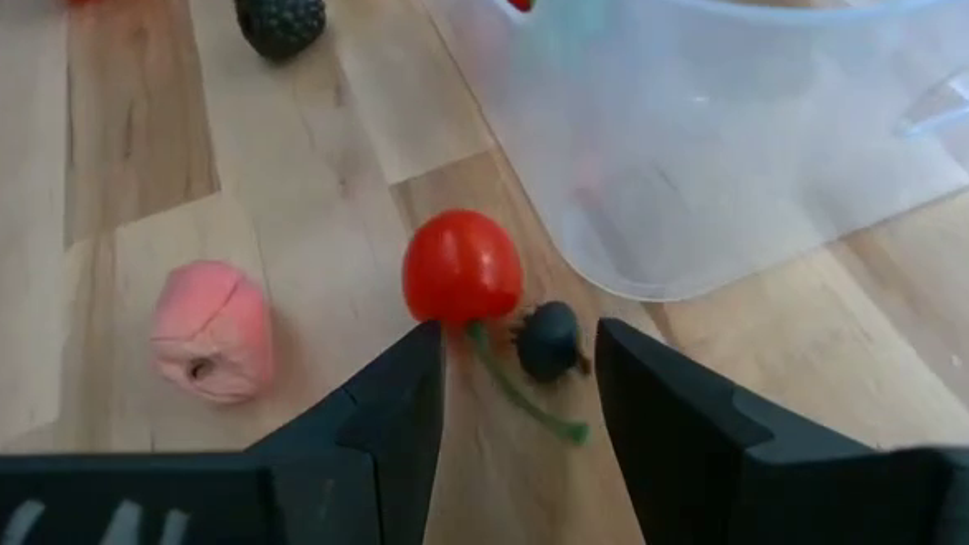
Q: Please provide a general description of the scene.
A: Two dark gripper fingers reach over a wooden surface, with a small dark round object between them and a shiny red cherry-like item with a green stem close by. A pink rounded object lies to the left, and a dark bumpy berry-like item is near the top edge. A translucent plastic container occupies the upper right.
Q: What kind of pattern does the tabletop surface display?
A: Wood grain in joined planks
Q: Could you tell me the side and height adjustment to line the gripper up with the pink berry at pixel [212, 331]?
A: Left 6.1 cm and up 0.5 cm
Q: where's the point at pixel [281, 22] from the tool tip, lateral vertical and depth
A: Left 7.0 cm, up 6.4 cm and forward 8.1 cm
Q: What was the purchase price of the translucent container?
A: The photo does not reveal its price.
